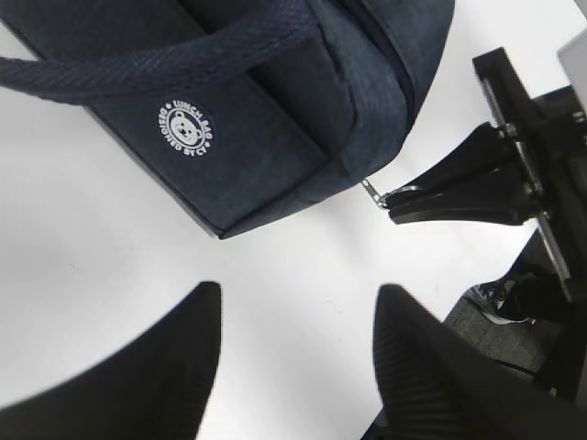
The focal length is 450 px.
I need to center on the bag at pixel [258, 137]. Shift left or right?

Left

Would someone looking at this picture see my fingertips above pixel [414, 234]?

No

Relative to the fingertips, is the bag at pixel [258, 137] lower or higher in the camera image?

Higher

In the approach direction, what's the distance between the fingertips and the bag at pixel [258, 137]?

118 mm

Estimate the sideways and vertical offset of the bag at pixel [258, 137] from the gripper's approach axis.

Left: 20 mm, up: 24 mm

